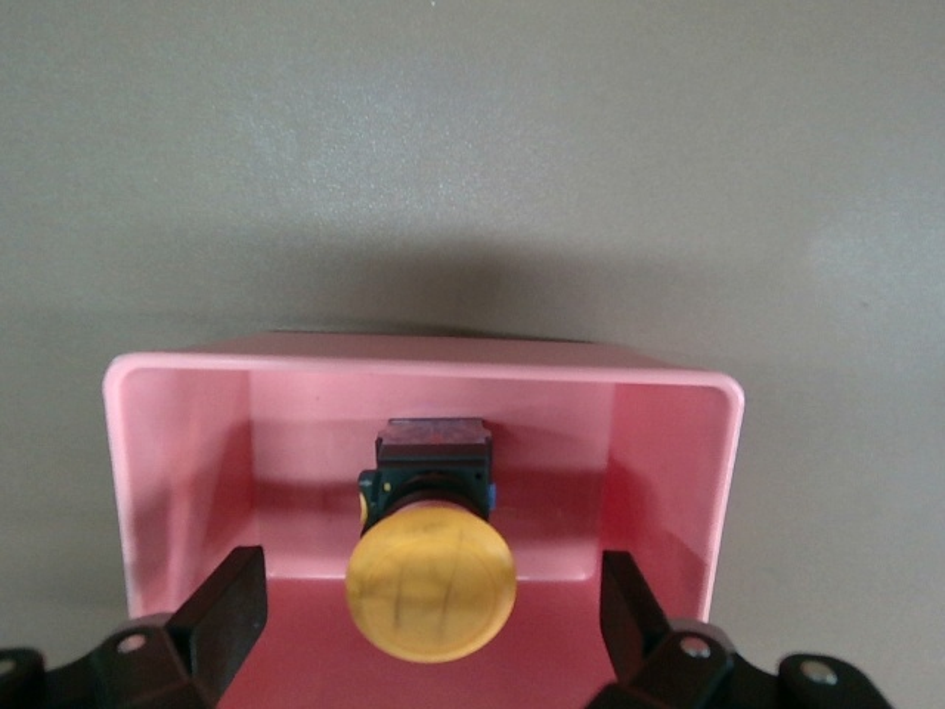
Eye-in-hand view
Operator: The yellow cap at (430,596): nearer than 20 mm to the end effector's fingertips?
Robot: nope
